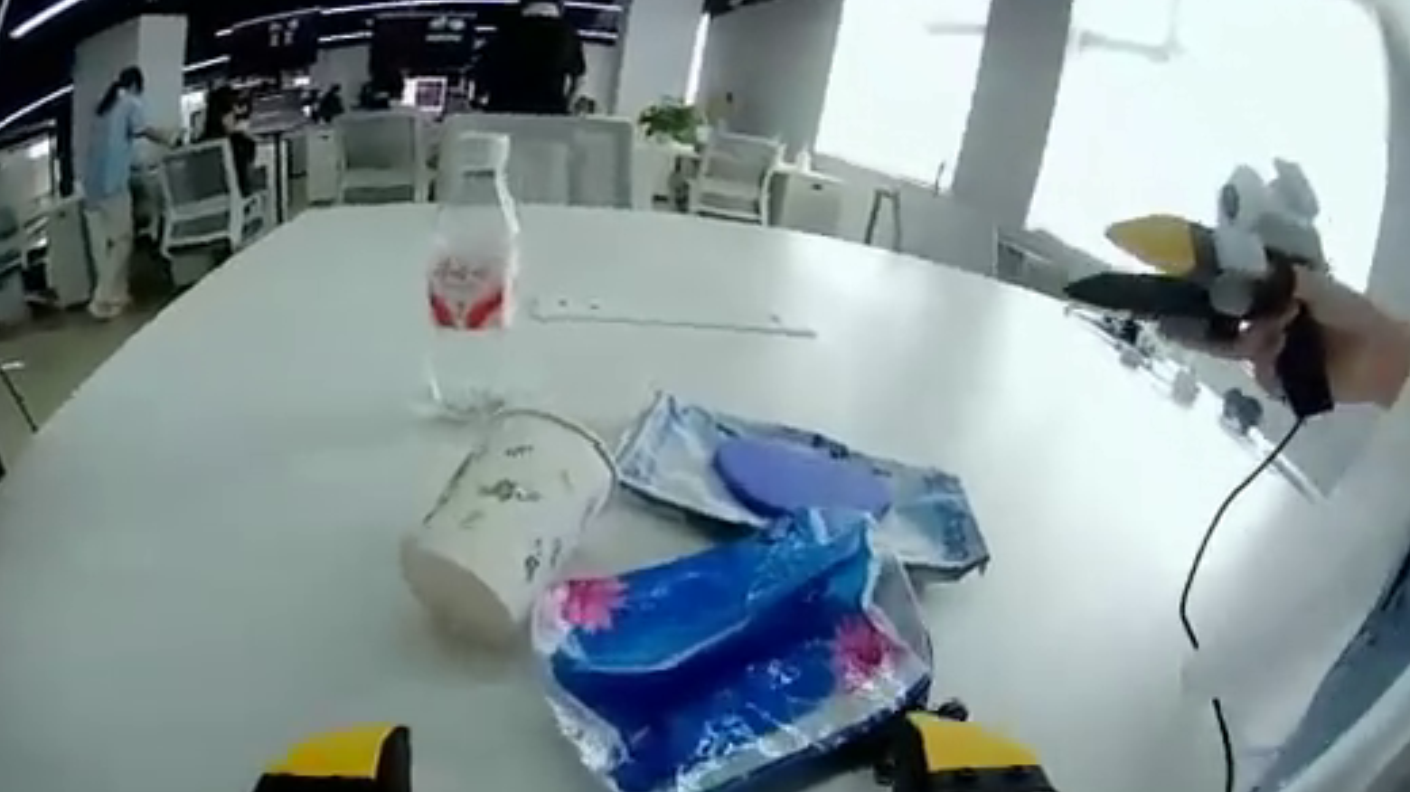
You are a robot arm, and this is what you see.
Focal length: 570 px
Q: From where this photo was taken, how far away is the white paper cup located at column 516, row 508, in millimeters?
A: 207 millimeters
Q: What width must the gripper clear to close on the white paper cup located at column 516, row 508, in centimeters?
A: 5.4 centimeters
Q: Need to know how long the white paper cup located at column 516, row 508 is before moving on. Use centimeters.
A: 9.6 centimeters
